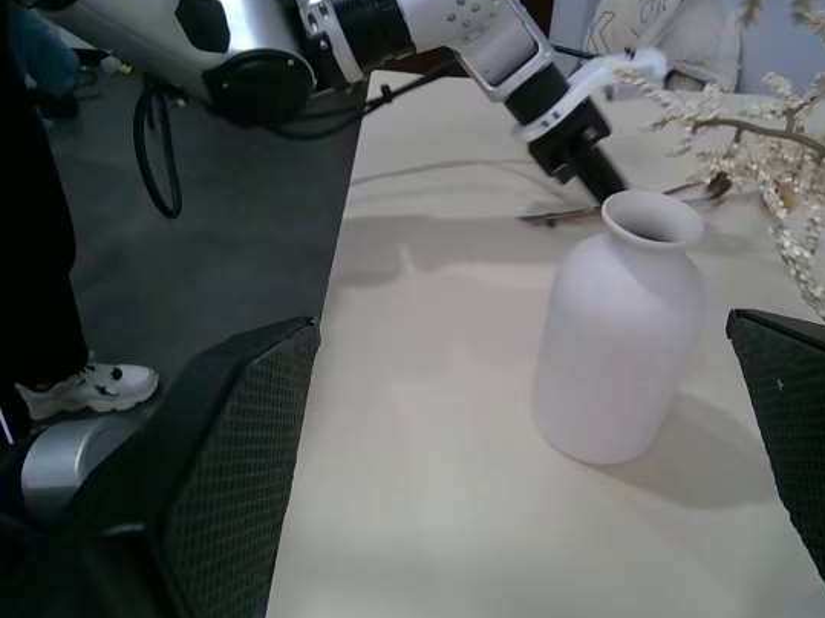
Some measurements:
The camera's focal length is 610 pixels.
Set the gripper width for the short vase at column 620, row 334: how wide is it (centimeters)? Roughly 7.4 cm.
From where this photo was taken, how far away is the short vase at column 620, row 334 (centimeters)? Roughly 27.5 cm.
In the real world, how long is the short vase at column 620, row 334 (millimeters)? Roughly 145 mm.
